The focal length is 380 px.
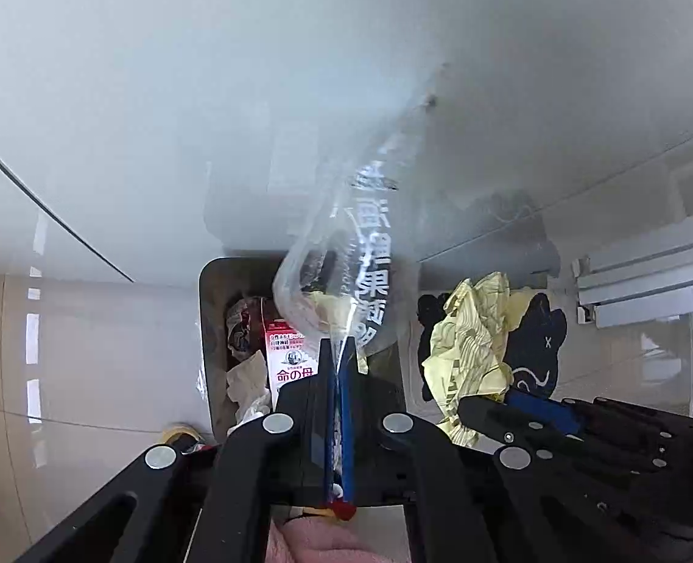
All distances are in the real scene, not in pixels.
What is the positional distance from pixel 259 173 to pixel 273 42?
0.341 feet

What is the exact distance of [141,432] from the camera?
58.1 centimetres

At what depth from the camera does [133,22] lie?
79mm

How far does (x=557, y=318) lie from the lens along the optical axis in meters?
0.972

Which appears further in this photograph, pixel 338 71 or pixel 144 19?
pixel 338 71

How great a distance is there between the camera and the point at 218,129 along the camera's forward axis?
0.492 ft

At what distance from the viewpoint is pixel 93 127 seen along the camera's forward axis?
0.430 feet

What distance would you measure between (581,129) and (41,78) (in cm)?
24.0

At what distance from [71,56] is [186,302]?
0.611 m

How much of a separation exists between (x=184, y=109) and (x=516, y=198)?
220 mm

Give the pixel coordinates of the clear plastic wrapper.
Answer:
(357,252)

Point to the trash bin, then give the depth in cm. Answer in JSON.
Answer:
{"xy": [210, 325], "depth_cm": 34.9}

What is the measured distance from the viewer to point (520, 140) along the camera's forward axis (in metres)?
0.164

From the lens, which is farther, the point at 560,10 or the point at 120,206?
the point at 120,206

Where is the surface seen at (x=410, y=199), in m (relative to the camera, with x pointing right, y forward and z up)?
(0.043, 0.247, 0.055)

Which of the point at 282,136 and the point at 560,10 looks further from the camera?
the point at 282,136

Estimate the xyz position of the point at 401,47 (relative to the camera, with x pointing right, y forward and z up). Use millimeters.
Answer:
(18, 104, 76)

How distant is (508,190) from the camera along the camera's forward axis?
0.229 metres

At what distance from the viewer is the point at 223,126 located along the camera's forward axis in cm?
14.8

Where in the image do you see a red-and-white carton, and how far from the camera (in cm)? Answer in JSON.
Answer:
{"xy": [290, 360], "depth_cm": 37.2}
